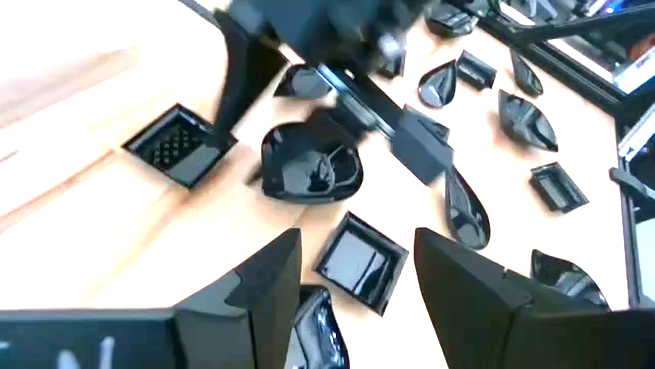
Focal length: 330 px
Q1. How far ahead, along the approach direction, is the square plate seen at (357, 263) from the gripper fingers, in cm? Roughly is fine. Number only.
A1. 13

